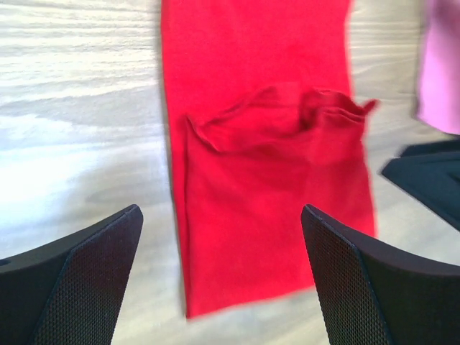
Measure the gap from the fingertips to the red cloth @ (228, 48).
17.8 centimetres
